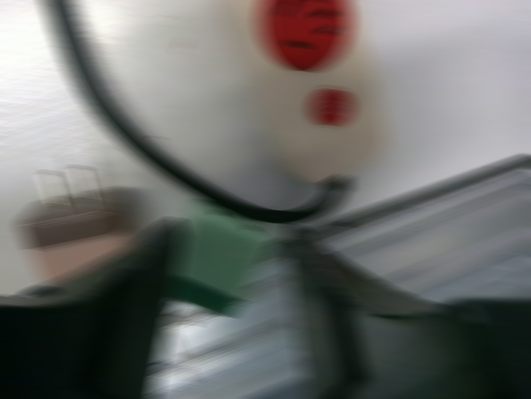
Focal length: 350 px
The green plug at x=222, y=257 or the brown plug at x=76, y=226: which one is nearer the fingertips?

The green plug.

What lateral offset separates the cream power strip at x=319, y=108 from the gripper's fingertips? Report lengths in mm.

36 millimetres to the right.

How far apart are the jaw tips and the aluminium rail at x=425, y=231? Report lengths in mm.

133 millimetres.

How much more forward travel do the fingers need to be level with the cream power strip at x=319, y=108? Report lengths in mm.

37 millimetres.

